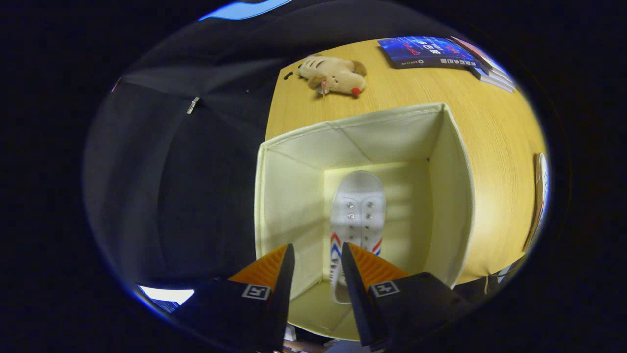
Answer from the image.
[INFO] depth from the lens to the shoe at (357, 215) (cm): 23
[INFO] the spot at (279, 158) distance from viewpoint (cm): 20
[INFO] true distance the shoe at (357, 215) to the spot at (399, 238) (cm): 10
